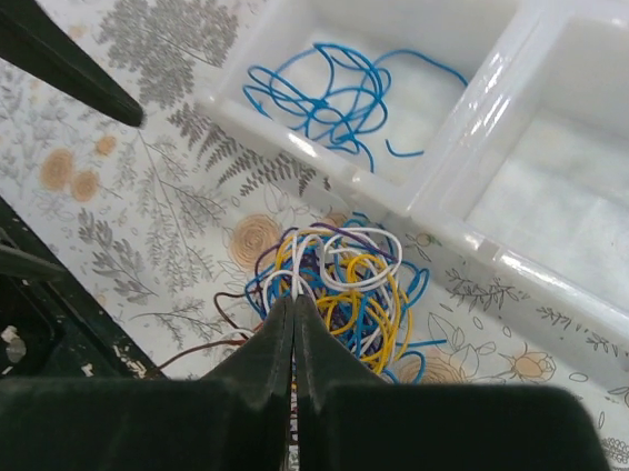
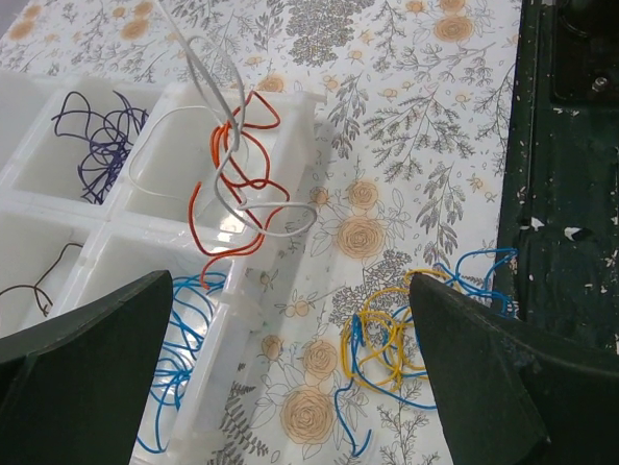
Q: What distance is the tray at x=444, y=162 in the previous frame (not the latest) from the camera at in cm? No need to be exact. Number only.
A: 19
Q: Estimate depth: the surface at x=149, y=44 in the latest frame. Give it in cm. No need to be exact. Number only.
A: 52
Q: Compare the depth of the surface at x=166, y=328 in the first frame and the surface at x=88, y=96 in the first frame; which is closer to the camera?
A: surface at x=88, y=96 in the first frame
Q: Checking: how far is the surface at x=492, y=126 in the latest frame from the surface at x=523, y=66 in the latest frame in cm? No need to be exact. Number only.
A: 8
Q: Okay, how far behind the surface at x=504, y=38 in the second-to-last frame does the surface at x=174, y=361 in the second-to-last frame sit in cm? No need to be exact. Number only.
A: 10
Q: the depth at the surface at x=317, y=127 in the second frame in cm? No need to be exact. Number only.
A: 41
